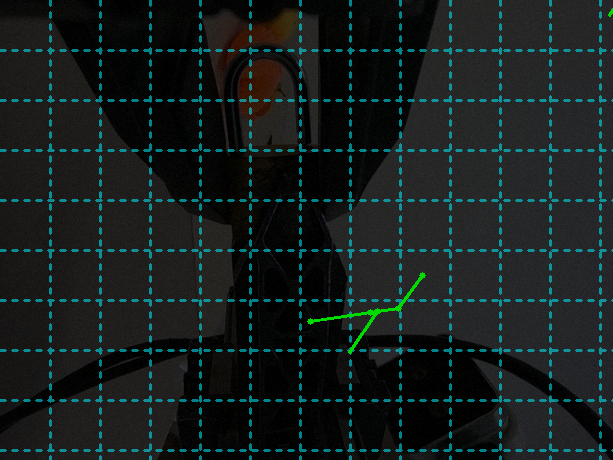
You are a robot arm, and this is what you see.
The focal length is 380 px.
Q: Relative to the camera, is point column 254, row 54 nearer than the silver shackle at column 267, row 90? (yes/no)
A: yes
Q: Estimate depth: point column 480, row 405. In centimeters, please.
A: 13 cm
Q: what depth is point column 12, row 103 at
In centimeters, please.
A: 16 cm
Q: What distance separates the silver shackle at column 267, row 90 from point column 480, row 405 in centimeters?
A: 36 cm
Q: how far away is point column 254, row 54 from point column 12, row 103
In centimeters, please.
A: 13 cm
